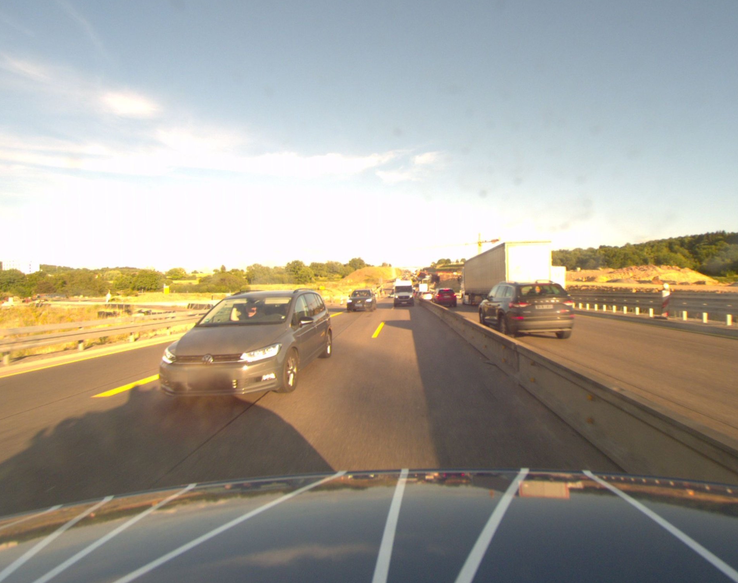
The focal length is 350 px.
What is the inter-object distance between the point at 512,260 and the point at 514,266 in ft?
1.75

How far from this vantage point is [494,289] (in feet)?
69.9

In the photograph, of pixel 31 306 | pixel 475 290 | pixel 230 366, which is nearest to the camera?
pixel 230 366

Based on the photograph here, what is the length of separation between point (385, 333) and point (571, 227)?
11159 mm

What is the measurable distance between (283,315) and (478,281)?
70.8 ft

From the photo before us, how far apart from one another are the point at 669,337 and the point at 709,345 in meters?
1.52

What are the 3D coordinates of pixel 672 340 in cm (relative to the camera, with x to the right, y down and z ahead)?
(837, 136, 889)

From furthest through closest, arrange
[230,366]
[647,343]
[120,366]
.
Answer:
1. [120,366]
2. [647,343]
3. [230,366]

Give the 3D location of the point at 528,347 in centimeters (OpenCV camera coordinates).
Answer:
(356, 123, 750)

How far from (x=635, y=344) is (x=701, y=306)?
6302 millimetres

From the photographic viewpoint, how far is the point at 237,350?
207 inches

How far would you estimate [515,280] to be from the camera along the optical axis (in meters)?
17.1

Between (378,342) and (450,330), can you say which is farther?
(450,330)

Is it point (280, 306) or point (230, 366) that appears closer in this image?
point (230, 366)

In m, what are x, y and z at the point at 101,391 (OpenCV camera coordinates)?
(-4.89, 1.85, 7.15)

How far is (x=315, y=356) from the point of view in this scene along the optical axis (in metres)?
7.10

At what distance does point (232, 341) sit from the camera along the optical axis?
218 inches

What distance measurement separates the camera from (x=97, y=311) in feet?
194

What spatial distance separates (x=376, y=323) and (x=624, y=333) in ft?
34.5

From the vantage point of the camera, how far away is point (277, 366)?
524 cm

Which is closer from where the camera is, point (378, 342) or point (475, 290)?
point (378, 342)

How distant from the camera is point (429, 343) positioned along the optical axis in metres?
10.6

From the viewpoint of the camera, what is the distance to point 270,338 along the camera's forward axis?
5588 mm
